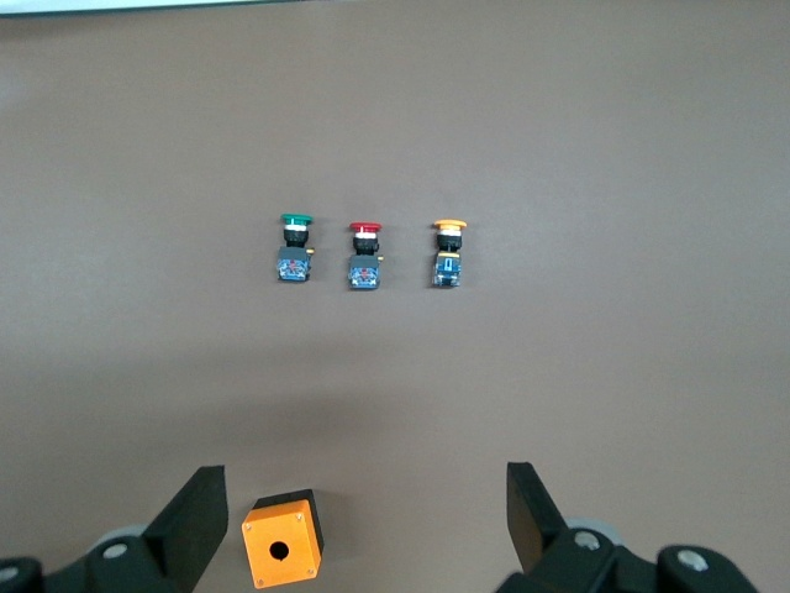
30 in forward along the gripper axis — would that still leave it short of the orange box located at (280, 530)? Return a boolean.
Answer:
False
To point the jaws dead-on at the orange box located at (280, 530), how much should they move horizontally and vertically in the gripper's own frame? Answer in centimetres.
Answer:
left by 11.9, down by 24.6
